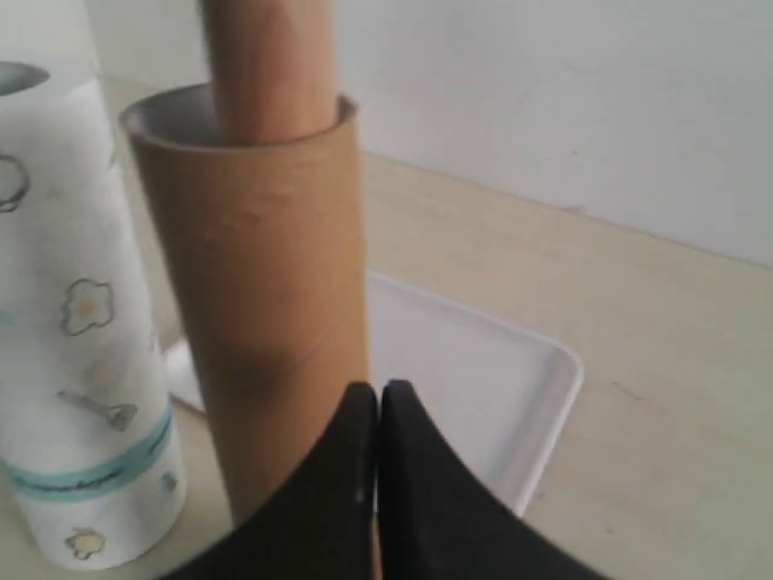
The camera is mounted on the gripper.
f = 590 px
Would a person carrying the brown cardboard tube seen at (x=259, y=224) over to the roll seen at (x=89, y=447) have to move it toward the right or the left side of the photo?
Answer: Left.
Horizontally in the image, is the white tray seen at (x=498, y=386) on the left or the right of the brown cardboard tube seen at (x=259, y=224)?
Answer: Right.
Image question: is the white tray seen at (x=498, y=386) up or down from the brown cardboard tube seen at (x=259, y=224)?
Answer: Down.
Which way, closer to the camera or farther from it, must the roll seen at (x=89, y=447) be carried to arrive at the white tray seen at (x=498, y=386)?
Answer: Farther.
